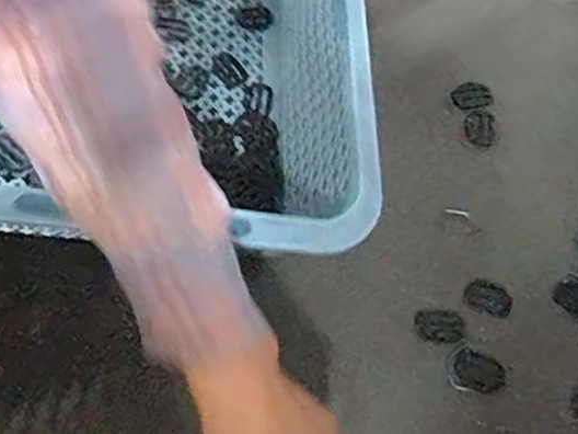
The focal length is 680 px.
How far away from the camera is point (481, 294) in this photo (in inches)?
20.17

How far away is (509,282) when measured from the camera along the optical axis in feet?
1.700

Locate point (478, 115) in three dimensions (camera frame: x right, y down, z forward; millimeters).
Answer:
(161, -86, 586)

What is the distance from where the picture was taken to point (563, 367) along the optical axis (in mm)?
490

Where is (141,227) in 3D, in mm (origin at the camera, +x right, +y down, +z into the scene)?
(-63, 4, 285)

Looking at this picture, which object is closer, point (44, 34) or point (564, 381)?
point (44, 34)

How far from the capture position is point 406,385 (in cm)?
47.8

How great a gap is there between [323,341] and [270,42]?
273 millimetres

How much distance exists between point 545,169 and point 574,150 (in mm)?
30

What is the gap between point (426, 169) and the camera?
0.556 m

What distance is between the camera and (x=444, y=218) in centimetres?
53.9

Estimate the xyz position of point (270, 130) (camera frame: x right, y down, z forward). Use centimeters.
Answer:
(-1.5, -7.1, 55.6)

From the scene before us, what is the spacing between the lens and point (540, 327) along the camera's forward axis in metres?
0.502

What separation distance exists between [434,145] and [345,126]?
0.453ft

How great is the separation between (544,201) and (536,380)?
149 mm

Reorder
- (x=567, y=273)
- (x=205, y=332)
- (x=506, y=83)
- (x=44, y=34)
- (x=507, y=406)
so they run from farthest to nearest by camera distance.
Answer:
(x=506, y=83), (x=567, y=273), (x=507, y=406), (x=205, y=332), (x=44, y=34)

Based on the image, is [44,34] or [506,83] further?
[506,83]

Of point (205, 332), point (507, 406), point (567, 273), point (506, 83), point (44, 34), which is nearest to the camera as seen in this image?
point (44, 34)

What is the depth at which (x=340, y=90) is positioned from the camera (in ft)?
1.551

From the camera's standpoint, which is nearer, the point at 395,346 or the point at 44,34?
the point at 44,34

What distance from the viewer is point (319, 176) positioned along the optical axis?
48.0cm

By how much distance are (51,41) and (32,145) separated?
0.053 meters

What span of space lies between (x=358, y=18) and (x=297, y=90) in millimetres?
87
